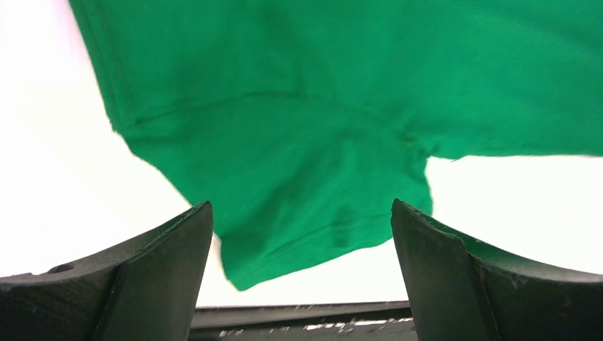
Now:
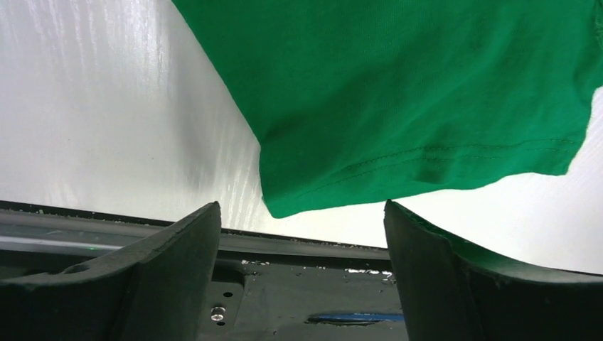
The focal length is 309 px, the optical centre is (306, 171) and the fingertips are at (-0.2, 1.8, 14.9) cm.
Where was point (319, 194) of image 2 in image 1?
[268, 268]
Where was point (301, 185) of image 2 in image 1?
[250, 264]
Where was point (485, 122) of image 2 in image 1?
[364, 202]
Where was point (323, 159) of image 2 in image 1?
[262, 244]
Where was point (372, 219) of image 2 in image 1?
[314, 281]
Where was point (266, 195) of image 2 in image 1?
[228, 275]
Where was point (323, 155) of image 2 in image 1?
[262, 241]
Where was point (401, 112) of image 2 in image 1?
[305, 206]
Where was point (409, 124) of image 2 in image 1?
[315, 212]
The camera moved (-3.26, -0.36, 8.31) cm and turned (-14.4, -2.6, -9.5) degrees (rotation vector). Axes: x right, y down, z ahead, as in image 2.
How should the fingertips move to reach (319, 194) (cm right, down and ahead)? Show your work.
Same point in image 1: (268, 268)
Lens distortion: small
With the camera's turn undone = (268, 268) rotated by (14.4, 2.6, 9.5) degrees = (275, 181)
Shift in x = 275 - 319 = -44 px
Pixels from centre = 275 - 306 = -31 px
Depth = (focal length · move right - pixels from centre · move ahead) / shift = (309 · (-3.26) - (-31) · 8.31) / (-44) = (-1007.34 - (-257.61)) / (-44) = -749.73 / (-44) = 17.0 cm
Right of the camera = (x - centre x) · depth / focal length = (319 - 306) · 17.0 / 309 = 0.7 cm
Down from the camera = (y - centre y) · depth / focal length = (194 - 171) · 17.0 / 309 = 1.3 cm
From the fingertips = (right, down, depth) - fingertips = (0.7, 1.3, 17.0) - (-0.2, 1.8, 14.9) = (0.9, -0.5, 2.1) cm
Between the fingers? no
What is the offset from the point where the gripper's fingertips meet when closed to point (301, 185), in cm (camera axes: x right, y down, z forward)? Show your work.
Same point in image 1: (250, 264)
Lens distortion: small
With the camera's turn undone = (250, 264) rotated by (14.4, 2.6, 9.5) degrees = (259, 175)
Shift in x = 259 - 301 = -42 px
Pixels from centre = 259 - 306 = -47 px
Depth = (focal length · move right - pixels from centre · move ahead) / shift = (309 · (-3.26) - (-47) · 8.31) / (-42) = (-1007.34 - (-390.57)) / (-42) = -616.77 / (-42) = 14.7 cm
Right of the camera = (x - centre x) · depth / focal length = (301 - 306) · 14.7 / 309 = -0.2 cm
Down from the camera = (y - centre y) · depth / focal length = (185 - 171) · 14.7 / 309 = 0.7 cm
From the fingertips = (right, down, depth) - fingertips = (-0.2, 0.7, 14.7) - (-0.2, 1.8, 14.9) = (0.0, -1.1, -0.2) cm
Between the fingers? maybe
